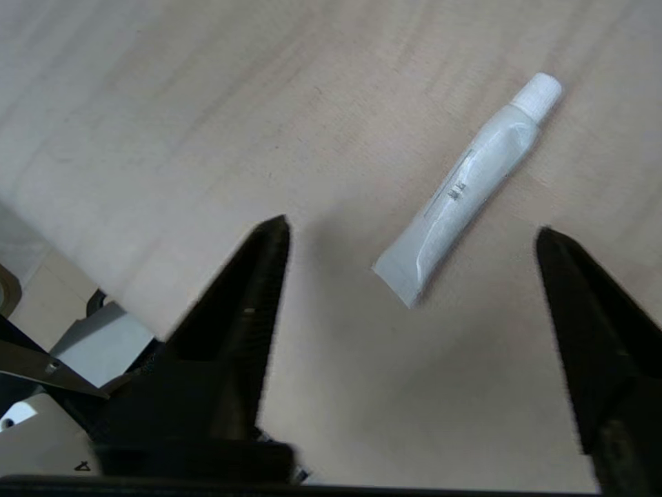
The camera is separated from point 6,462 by 0.32 m.
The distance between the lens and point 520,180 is 0.12 m.
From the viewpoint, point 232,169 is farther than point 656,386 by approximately 0.08 m.
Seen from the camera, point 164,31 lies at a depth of 0.15 m.
